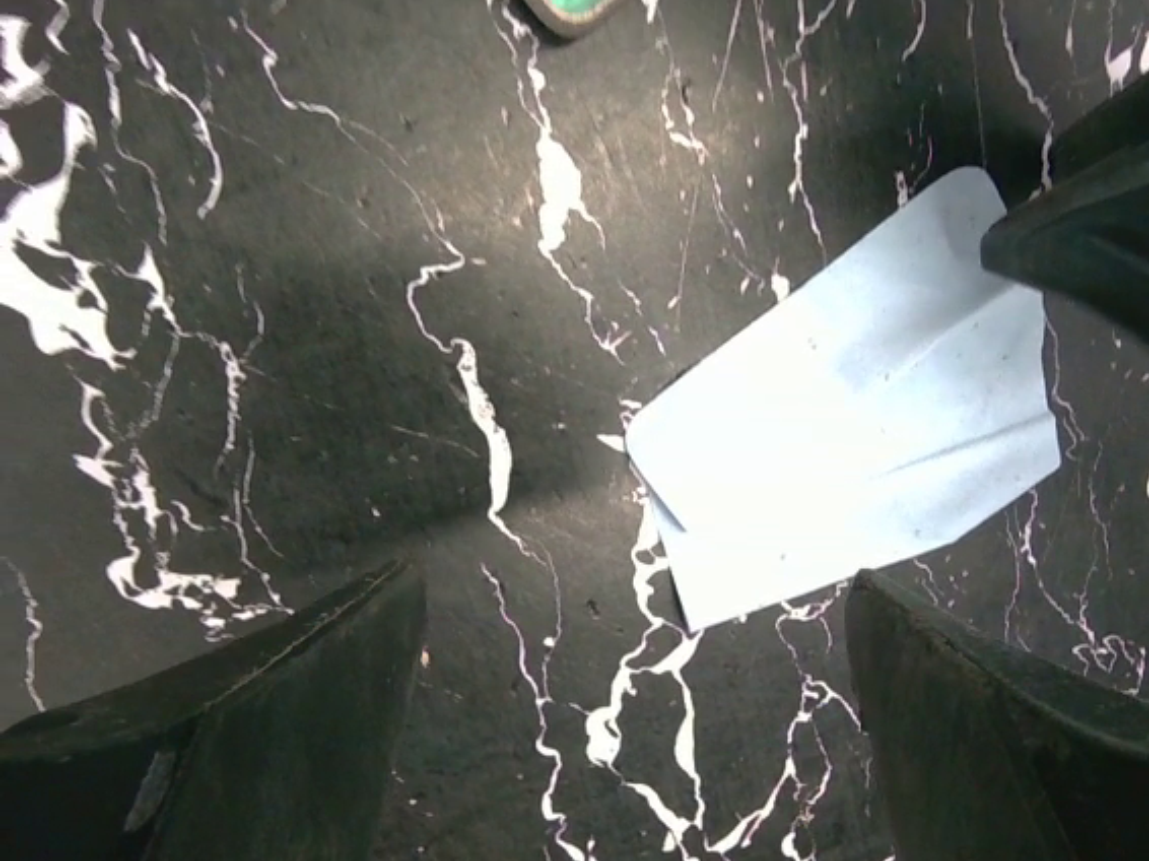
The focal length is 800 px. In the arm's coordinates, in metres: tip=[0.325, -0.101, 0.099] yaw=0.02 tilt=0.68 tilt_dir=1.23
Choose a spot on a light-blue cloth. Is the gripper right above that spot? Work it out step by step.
Light-blue cloth: at (873, 419)
Spot straight below the gripper: (551, 479)
Gap right in the image ≈ 0.100 m
Gap up in the image ≈ 0.013 m
Image right, in the arm's axes = (cos(yaw), sin(yaw)) = (cos(0.02), sin(0.02)) = (1.000, 0.020)
Image up, in the arm's axes = (-sin(yaw), cos(yaw)) = (-0.020, 1.000)
Move = gap right * image right + gap up * image up = 0.100 * (1.000, 0.020) + 0.013 * (-0.020, 1.000) = (0.100, 0.015) m
Target = tip + move = (0.325, -0.101) + (0.100, 0.015) = (0.425, -0.086) m
Length of the move = sqrt(0.100^2 + 0.015^2) = 0.101 m
Lined up (within 0.02 m)? 0.101 >= 0.02, so no
